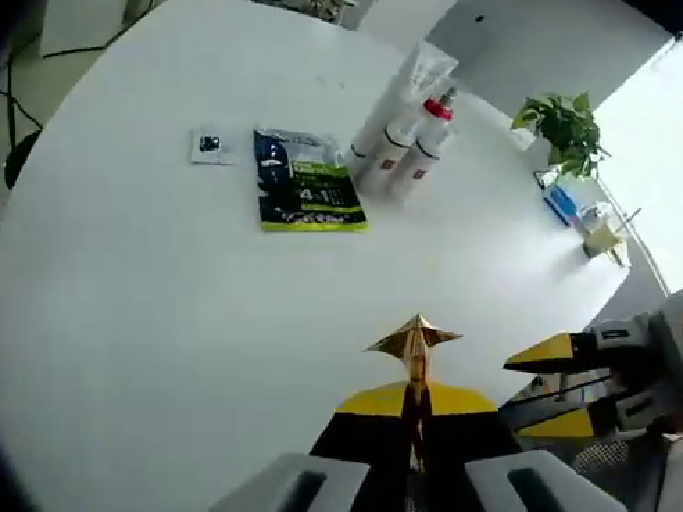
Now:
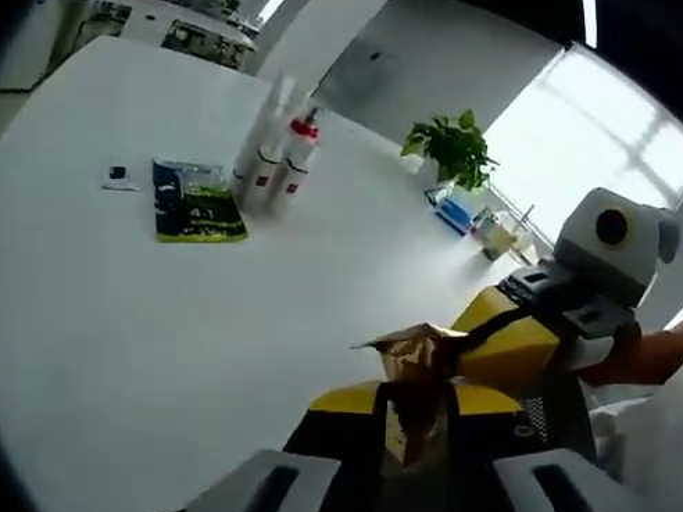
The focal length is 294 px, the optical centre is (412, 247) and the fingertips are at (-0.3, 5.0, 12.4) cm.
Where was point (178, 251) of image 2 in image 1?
[285, 242]
